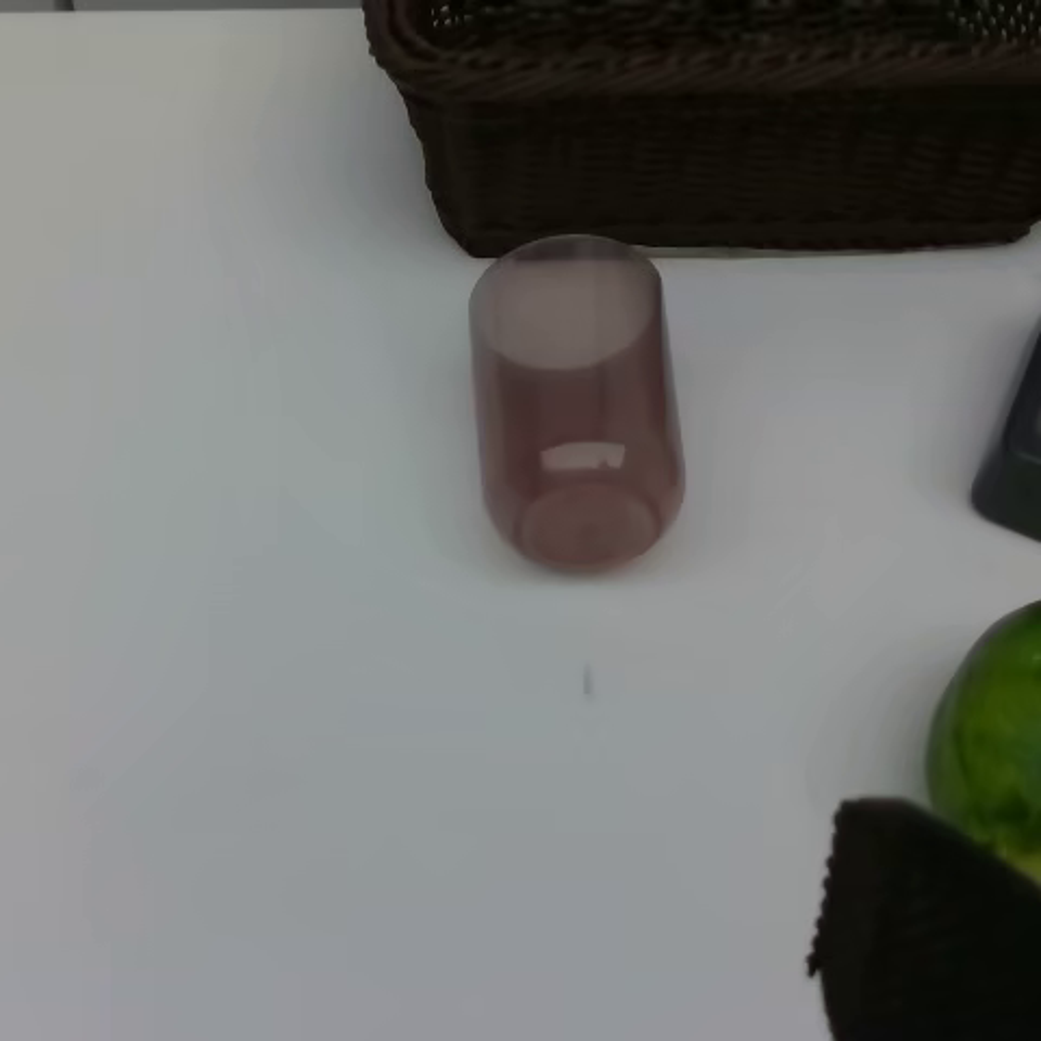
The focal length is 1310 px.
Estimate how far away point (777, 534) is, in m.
0.432
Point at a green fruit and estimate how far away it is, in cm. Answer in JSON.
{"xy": [996, 740], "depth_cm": 33.4}
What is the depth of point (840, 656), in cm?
40.4
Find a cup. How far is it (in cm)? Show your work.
Position in the image: (569, 404)
Edges: (556, 236), (593, 573)
Apparent span = √((593 - 556)² + (573 - 236)²) = 339 px
Physical span ≈ 11.2 cm
Distance = focal length · physical span / apparent span = 1310 · 11.2 / 339 = 43.3 cm
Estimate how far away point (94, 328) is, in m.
0.499
